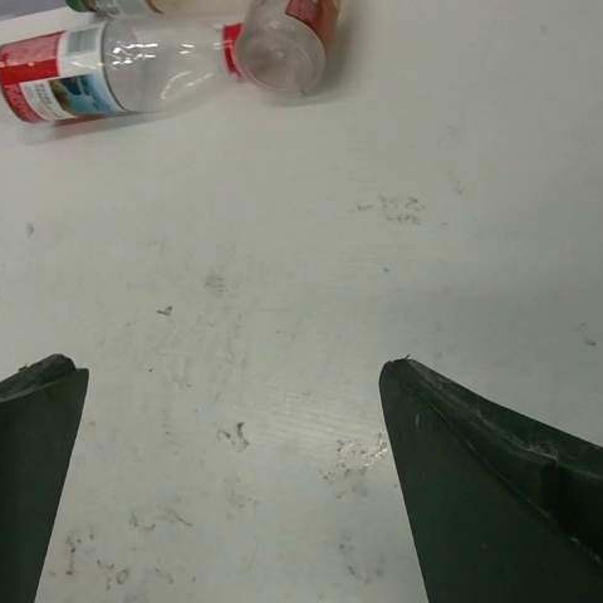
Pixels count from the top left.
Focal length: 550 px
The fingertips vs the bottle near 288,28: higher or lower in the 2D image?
lower
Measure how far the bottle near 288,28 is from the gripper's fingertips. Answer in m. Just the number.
0.243
